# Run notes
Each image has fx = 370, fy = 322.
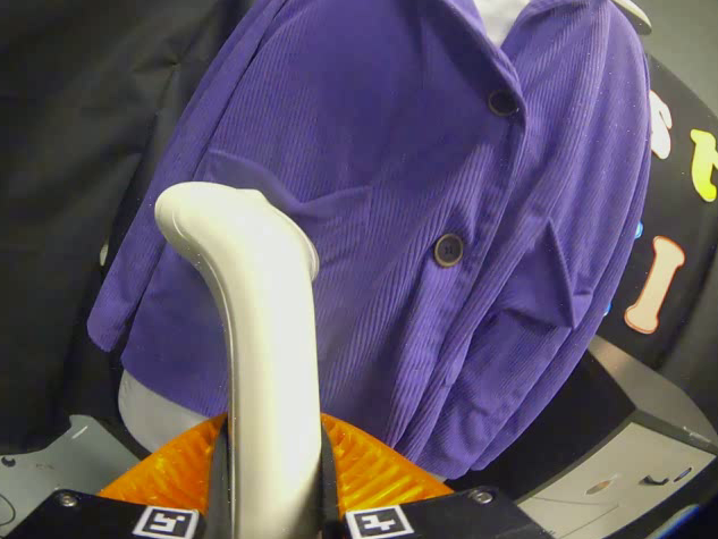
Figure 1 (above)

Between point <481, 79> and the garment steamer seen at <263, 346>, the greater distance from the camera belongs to point <481, 79>.
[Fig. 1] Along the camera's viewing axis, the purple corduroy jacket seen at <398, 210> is 23.7 cm out.
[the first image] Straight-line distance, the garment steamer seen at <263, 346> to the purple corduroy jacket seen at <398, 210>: 15.1 cm.
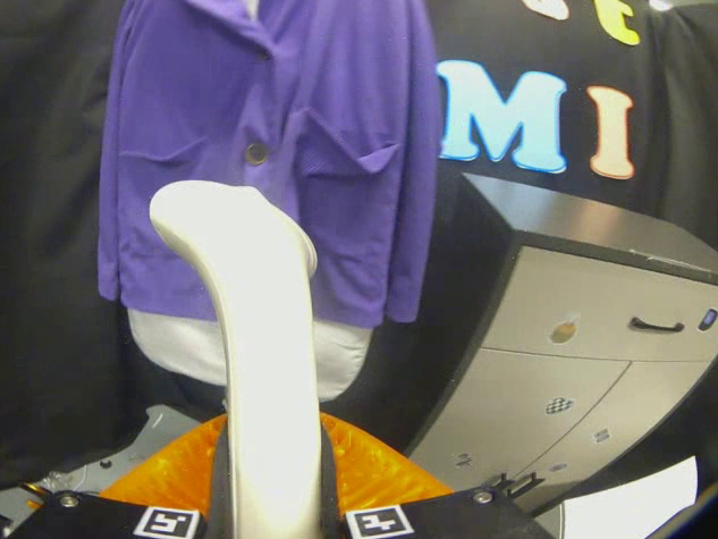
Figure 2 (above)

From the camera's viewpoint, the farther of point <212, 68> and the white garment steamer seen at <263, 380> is point <212, 68>.
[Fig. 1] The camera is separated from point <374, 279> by 24.3 cm.
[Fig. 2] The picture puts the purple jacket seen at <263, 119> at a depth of 32.5 cm.
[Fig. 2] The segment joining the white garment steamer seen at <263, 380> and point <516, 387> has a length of 46.1 cm.
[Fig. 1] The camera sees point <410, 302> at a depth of 23.0 cm.
